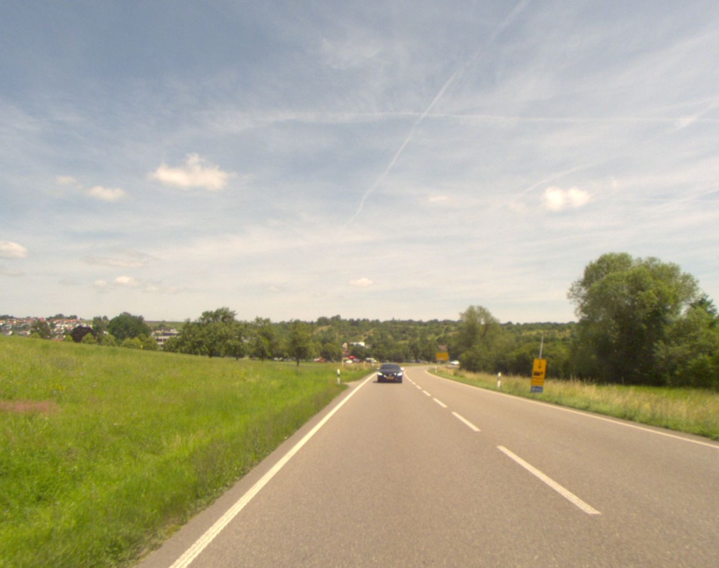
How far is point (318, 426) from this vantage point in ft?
41.0

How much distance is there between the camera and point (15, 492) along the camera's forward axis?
6.21 metres

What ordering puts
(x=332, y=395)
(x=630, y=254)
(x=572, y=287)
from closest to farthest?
(x=332, y=395) < (x=630, y=254) < (x=572, y=287)

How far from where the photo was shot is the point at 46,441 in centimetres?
863

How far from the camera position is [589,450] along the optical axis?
8.54 meters

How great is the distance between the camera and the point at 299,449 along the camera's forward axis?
30.3 feet

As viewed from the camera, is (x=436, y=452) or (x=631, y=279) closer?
(x=436, y=452)

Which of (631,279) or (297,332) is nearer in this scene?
(631,279)

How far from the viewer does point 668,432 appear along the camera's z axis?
10431mm

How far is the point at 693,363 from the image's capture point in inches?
1743

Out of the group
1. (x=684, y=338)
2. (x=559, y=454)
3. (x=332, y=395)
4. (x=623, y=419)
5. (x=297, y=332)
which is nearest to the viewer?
(x=559, y=454)

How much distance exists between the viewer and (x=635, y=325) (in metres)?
50.0

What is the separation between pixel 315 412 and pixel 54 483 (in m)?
8.68

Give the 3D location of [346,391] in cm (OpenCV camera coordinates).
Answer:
(-58, 558, 2563)

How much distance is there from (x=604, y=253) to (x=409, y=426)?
51435 mm

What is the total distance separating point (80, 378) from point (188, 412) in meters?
5.13

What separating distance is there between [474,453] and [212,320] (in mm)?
66061

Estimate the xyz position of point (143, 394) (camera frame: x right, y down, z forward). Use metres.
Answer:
(-6.36, 3.29, 14.90)

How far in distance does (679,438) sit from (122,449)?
35.5 ft

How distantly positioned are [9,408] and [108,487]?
5.98 metres

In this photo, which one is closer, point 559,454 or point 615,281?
point 559,454

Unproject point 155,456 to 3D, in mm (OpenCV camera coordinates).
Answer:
(-3782, 3216, 9205)

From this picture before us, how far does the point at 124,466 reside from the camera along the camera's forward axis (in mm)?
8046
